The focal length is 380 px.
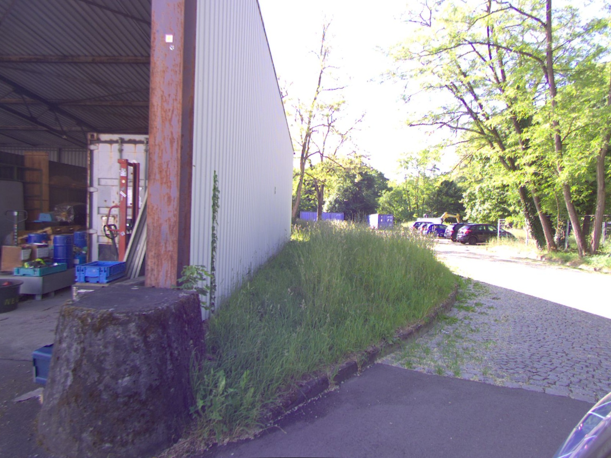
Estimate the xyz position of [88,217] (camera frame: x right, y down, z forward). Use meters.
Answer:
(-3.75, -0.19, 6.43)

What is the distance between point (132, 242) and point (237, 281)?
2390 millimetres

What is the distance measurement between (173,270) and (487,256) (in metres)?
17.7

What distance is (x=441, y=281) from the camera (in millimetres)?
7846

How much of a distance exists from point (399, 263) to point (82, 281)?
5.67 m

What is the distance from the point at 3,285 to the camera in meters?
5.11

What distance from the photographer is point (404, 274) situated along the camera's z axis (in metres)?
7.23

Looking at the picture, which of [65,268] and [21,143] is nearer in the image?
[65,268]

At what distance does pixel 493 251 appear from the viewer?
2194 centimetres

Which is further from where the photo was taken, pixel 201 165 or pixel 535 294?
pixel 535 294

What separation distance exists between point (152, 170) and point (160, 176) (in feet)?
0.27

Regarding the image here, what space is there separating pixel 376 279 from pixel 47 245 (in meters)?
5.54

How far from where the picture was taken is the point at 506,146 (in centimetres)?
2113

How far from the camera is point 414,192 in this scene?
75.0 meters

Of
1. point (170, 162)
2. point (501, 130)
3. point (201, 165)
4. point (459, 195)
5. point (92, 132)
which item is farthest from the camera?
point (459, 195)

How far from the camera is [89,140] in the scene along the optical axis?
6.35 meters

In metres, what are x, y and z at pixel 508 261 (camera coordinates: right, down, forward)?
(8.41, 1.30, 15.98)

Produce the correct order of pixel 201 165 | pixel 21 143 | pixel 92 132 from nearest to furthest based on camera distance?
pixel 201 165 < pixel 92 132 < pixel 21 143

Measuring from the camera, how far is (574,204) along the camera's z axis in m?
16.4

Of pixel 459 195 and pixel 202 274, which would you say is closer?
pixel 202 274

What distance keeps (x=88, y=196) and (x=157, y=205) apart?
380cm

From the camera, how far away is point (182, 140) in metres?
3.72

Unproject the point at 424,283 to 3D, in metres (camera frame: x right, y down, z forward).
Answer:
(2.29, 1.01, 7.40)
